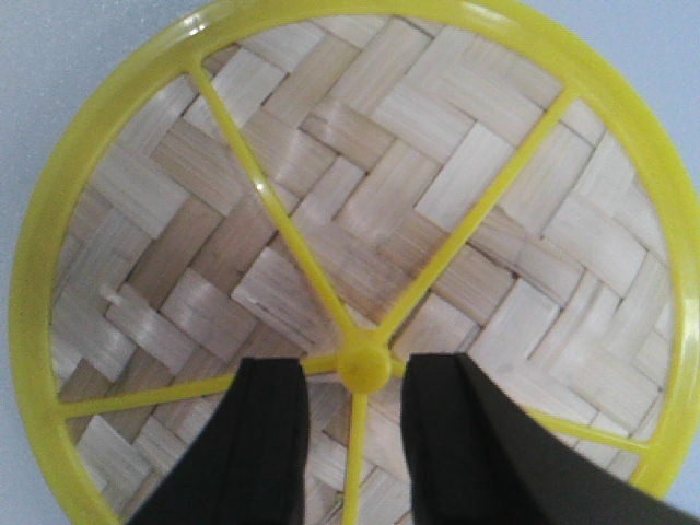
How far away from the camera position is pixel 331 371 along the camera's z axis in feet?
0.483

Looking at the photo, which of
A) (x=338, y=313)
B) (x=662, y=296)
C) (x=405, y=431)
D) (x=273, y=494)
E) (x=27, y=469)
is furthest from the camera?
(x=27, y=469)

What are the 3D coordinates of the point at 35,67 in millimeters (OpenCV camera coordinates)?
(-103, -61, 181)

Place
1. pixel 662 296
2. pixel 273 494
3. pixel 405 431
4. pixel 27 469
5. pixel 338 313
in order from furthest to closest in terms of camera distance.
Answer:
pixel 27 469 > pixel 662 296 > pixel 338 313 > pixel 405 431 > pixel 273 494

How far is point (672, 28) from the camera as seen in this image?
0.184 metres

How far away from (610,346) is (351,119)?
10.1 centimetres

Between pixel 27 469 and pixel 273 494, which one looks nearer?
pixel 273 494

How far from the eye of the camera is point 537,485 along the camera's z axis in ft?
0.230

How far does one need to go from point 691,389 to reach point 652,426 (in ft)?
0.056

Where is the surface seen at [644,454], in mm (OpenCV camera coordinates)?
(93, 64, 169)

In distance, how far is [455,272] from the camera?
0.489ft

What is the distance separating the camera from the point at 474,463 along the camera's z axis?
0.272 feet

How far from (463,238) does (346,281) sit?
0.035 m

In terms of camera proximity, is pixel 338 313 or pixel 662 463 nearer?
pixel 338 313

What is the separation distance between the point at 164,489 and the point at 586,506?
0.055 metres

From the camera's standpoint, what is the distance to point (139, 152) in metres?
0.158

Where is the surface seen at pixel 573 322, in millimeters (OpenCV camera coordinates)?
(66, 21, 157)

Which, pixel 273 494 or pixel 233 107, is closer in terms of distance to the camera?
pixel 273 494

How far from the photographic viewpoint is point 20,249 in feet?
0.539

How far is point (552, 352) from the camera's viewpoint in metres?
0.156

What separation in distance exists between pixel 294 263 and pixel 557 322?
0.253 ft

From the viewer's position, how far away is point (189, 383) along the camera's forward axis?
15.4 centimetres
